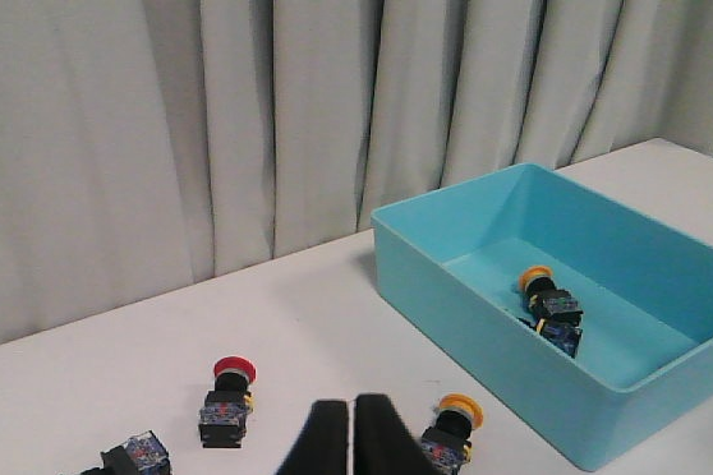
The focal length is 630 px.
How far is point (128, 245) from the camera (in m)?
0.64
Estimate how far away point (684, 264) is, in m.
0.62
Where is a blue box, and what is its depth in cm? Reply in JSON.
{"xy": [676, 312], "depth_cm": 64.1}
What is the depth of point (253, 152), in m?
0.65
